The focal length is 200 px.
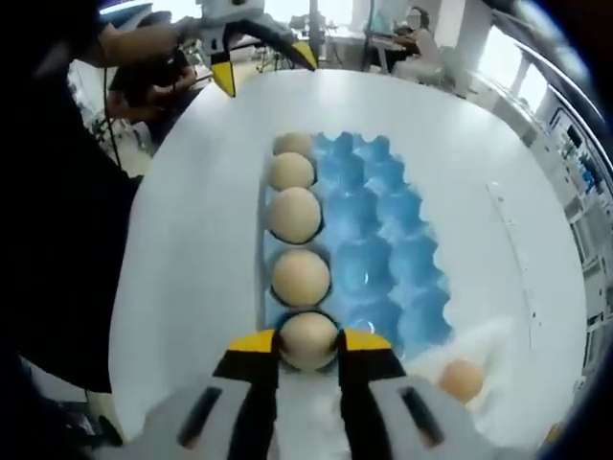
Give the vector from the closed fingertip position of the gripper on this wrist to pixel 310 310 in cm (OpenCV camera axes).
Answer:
(-1.0, -0.8, -0.3)

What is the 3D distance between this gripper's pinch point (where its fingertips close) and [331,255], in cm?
4.4

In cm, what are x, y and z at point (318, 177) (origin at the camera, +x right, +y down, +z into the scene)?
(0.9, -5.3, 17.6)

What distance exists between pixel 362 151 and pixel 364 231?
90 mm

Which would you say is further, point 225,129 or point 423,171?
point 225,129

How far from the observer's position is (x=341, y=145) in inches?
8.44

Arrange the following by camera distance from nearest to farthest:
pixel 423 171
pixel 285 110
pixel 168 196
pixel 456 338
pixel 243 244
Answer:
pixel 456 338 → pixel 243 244 → pixel 168 196 → pixel 423 171 → pixel 285 110

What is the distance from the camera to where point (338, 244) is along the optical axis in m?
0.143

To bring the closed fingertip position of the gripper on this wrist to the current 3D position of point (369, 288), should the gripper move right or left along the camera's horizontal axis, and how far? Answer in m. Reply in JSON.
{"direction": "right", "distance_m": 0.034}

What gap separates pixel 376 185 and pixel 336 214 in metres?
0.046

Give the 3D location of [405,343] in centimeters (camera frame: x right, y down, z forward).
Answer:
(6.7, 7.4, 11.4)

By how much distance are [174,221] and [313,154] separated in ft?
0.558

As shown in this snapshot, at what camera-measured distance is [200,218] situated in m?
0.195

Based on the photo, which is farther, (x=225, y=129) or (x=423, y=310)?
(x=225, y=129)

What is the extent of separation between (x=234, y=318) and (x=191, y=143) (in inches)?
10.96

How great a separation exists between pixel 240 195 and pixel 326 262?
0.127m

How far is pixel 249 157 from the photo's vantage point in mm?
236

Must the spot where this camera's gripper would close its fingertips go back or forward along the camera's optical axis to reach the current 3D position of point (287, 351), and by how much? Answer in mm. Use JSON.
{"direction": "back", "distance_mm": 31}

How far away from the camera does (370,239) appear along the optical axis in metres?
0.151

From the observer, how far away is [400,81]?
423 millimetres

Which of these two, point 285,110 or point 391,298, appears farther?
point 285,110

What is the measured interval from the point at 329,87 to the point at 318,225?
37.6cm

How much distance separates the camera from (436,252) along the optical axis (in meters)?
0.178

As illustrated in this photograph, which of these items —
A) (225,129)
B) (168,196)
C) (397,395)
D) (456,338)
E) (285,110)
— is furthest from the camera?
(285,110)

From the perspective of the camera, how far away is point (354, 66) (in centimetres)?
168.3

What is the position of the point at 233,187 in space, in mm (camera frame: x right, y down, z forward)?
(-86, -56, 214)

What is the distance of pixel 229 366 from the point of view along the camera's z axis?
66 millimetres
